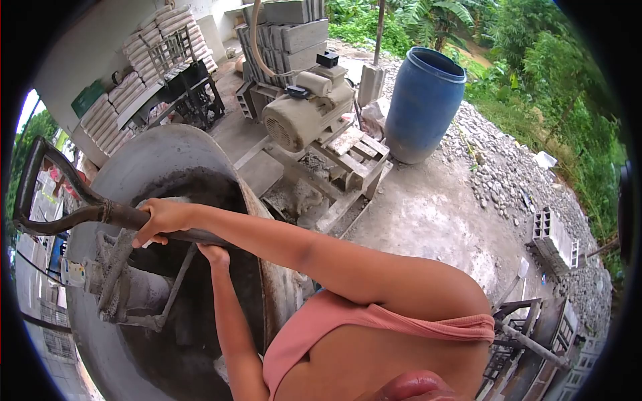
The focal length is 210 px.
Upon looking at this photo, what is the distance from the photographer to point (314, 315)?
275 millimetres

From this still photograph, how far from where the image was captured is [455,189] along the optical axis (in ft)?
5.099

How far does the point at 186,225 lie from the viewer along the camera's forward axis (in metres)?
0.287

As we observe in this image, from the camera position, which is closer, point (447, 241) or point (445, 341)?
point (445, 341)

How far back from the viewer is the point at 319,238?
329 mm

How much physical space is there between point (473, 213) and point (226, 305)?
6.263 ft

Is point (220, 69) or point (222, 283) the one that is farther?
point (220, 69)

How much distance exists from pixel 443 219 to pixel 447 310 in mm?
1607

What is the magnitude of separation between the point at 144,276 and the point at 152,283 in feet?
0.191

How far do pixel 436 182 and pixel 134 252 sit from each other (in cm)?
229.7

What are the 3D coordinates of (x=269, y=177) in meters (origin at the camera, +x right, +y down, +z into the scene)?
(-0.428, -0.290, 1.684)

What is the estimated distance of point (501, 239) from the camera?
134.3 centimetres

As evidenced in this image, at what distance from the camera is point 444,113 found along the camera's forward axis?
3.336 ft

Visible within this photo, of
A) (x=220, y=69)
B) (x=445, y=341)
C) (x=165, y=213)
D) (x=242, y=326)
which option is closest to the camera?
(x=445, y=341)

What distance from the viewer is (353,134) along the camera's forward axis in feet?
3.180

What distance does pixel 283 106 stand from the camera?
703 mm

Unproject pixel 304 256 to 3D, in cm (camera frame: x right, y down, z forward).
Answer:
(-2.5, 7.4, 33.6)

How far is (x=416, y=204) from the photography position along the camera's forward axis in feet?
4.979

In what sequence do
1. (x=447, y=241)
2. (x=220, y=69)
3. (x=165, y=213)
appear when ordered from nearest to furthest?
(x=165, y=213)
(x=447, y=241)
(x=220, y=69)

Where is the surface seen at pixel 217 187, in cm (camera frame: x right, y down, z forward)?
(-53.6, -12.9, 97.7)

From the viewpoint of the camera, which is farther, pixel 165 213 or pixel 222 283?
pixel 222 283

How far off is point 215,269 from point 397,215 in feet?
4.510

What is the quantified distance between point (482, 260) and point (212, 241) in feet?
6.125
